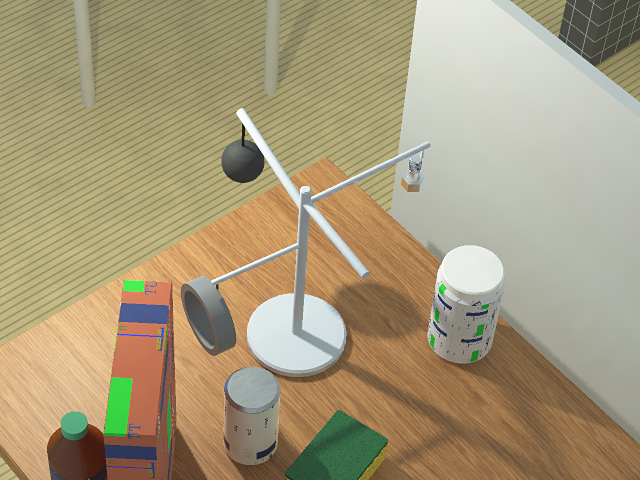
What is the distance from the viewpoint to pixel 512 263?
7.818 feet

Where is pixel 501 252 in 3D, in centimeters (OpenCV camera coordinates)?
(26.3, 1.8, 239.2)

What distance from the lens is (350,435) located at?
1.987 m

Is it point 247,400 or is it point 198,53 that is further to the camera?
point 198,53

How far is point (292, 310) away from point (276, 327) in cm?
3.5

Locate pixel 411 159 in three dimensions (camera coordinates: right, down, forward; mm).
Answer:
(110, -97, 1989)

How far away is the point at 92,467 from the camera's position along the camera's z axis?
1851 millimetres

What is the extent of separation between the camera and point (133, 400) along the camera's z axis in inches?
67.29

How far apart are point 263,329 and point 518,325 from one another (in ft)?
1.639

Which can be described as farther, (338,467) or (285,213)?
(285,213)

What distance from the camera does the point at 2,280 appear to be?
311.7 centimetres

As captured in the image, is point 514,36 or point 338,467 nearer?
point 338,467

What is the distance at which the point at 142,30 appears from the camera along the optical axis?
11.719ft

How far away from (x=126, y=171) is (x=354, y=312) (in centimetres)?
125.2

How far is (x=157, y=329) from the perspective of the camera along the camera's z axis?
176.9 cm

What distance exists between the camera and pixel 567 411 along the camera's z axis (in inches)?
81.65

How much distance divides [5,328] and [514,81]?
50.03 inches

